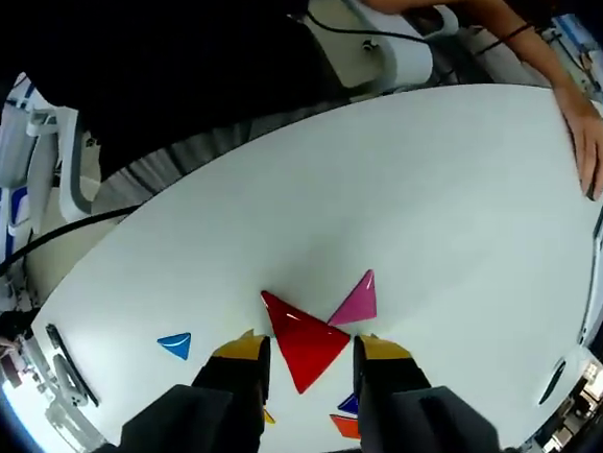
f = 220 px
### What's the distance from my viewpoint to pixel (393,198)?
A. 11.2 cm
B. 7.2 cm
A. 11.2 cm

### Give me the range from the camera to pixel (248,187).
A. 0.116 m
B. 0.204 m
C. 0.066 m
A. 0.116 m

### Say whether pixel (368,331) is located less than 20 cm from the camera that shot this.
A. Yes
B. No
A. Yes

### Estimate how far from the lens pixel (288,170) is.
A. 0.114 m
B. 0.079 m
A. 0.114 m

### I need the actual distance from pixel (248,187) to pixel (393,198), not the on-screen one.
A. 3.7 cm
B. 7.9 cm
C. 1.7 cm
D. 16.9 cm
B. 7.9 cm

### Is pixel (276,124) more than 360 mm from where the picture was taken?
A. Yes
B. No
B. No

